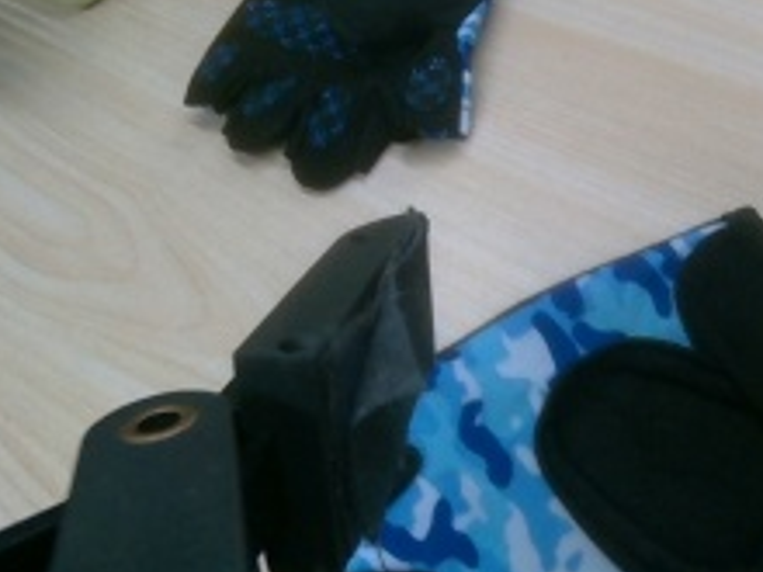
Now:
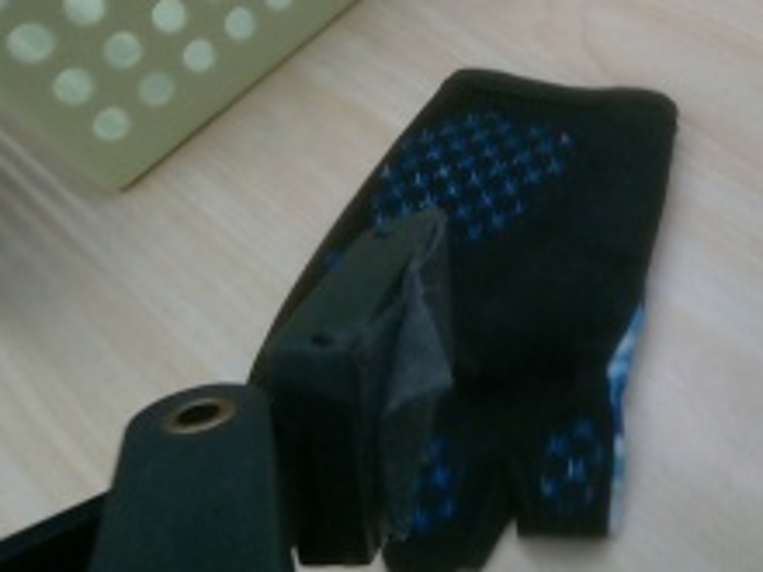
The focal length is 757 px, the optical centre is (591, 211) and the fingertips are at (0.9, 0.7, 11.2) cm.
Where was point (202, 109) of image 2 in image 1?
out of view
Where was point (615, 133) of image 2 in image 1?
out of view
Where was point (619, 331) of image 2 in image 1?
[467, 9]
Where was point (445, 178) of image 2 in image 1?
out of view
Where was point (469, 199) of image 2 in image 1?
out of view
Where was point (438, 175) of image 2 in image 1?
out of view
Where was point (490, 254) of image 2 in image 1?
out of view
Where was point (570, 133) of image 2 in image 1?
out of view
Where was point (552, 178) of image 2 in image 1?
out of view
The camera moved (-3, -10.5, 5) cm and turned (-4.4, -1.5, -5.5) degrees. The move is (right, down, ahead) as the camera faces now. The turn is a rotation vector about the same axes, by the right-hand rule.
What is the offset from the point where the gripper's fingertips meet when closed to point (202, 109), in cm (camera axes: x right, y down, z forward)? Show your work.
Match in image 1: out of view, so can't triangulate
Depth by eye ≈ 22.4 cm
Right of the camera = (x − centre x) × depth ÷ focal length = (202 − 591) × 22.4 ÷ 757 = -11.5 cm
Down from the camera = (y − centre y) × depth ÷ focal length = (109 − 211) × 22.4 ÷ 757 = -3.0 cm
From the fingertips = (right, down, depth) − fingertips = (-11.5, -3.0, 22.4) − (0.9, 0.7, 11.2) = (-12.4, -3.7, 11.2) cm
Would the fingertips close on that exact spot? no
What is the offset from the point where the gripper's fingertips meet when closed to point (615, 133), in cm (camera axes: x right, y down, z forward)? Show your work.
Match in image 1: out of view, so can't triangulate
Depth by eye ≈ 19.9 cm
Right of the camera = (x − centre x) × depth ÷ focal length = (615 − 591) × 19.9 ÷ 757 = 0.6 cm
Down from the camera = (y − centre y) × depth ÷ focal length = (133 − 211) × 19.9 ÷ 757 = -2.1 cm
From the fingertips = (right, down, depth) − fingertips = (0.6, -2.1, 19.9) − (0.9, 0.7, 11.2) = (-0.3, -2.8, 8.7) cm
Would the fingertips close on that exact spot? no
